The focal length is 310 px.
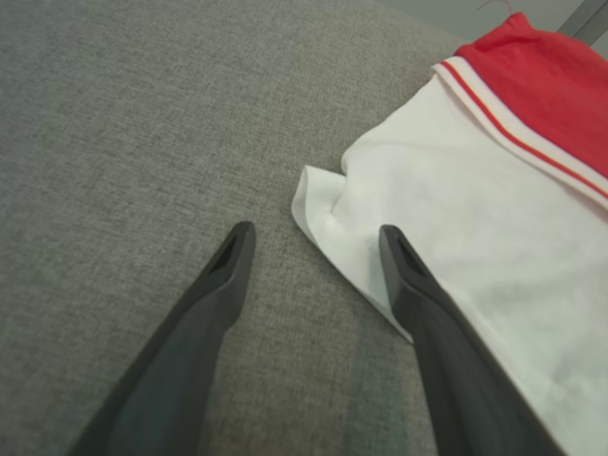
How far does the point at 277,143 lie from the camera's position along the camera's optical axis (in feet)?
0.457

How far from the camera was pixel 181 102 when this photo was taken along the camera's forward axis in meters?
0.136

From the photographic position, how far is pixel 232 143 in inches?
5.33

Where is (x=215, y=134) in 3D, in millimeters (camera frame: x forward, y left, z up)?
(135, 39, 41)

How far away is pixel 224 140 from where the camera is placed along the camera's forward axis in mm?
135

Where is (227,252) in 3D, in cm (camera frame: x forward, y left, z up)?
(9.5, 2.3, -0.8)

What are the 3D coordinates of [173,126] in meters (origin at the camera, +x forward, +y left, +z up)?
(0.131, 0.056, 0.043)

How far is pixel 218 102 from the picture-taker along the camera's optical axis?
142mm

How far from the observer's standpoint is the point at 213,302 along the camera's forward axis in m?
0.081

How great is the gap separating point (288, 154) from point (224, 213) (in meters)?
0.040

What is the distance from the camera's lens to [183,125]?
0.436 feet

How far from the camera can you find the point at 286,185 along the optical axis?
0.432ft

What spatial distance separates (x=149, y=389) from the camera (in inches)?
2.39
